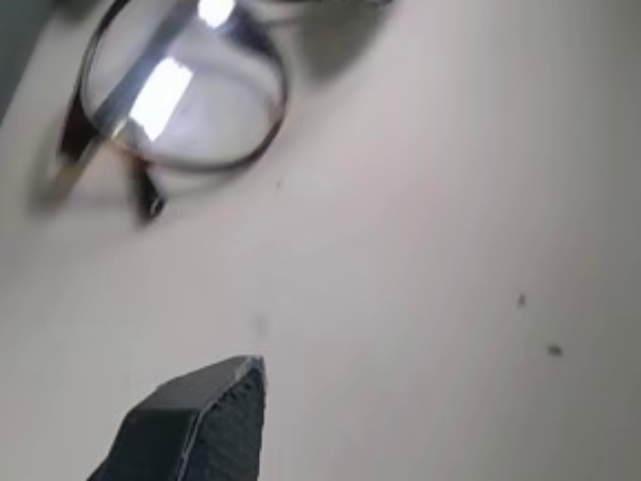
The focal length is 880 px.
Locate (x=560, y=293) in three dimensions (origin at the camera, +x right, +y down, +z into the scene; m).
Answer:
(0.050, 0.011, 0.178)

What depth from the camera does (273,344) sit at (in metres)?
0.176

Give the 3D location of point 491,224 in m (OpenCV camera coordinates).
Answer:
(0.038, -0.003, 0.191)

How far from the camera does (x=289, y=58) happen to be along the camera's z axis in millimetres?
233

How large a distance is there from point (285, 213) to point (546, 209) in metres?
0.059

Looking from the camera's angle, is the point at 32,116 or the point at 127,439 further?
the point at 32,116

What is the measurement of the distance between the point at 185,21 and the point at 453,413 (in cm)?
13.8

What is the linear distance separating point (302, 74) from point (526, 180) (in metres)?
0.066

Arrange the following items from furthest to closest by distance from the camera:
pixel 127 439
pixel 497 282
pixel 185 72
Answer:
1. pixel 185 72
2. pixel 497 282
3. pixel 127 439

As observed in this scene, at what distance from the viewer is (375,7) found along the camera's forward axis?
243 mm

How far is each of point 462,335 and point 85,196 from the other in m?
0.095

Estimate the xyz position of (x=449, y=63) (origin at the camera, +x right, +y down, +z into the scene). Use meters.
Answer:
(0.034, -0.045, 0.227)

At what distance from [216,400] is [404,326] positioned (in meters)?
0.095

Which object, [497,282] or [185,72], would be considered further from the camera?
[185,72]

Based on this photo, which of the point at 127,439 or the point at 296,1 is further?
the point at 296,1

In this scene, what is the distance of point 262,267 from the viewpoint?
0.623 ft

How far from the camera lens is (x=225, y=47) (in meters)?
0.238

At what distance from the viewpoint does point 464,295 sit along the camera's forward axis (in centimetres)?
17.9

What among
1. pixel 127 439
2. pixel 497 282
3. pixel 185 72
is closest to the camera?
pixel 127 439

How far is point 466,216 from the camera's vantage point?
193 millimetres

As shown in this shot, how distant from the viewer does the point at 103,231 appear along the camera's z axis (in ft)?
0.660

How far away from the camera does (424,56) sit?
229 millimetres
